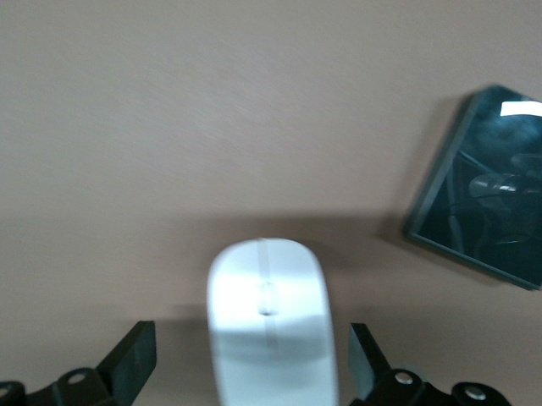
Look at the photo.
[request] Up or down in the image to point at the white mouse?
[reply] Looks like up.
